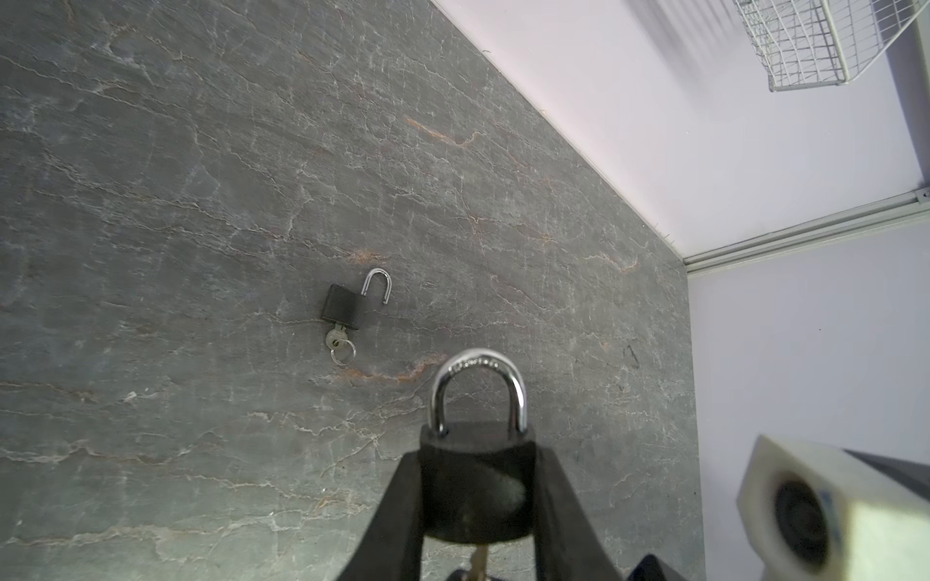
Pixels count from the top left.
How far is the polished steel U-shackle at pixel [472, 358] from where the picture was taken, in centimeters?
8.8
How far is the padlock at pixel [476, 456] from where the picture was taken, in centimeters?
8.2
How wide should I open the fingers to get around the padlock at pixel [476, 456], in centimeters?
3.1
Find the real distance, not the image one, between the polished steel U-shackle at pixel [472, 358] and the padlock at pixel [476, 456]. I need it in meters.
0.023
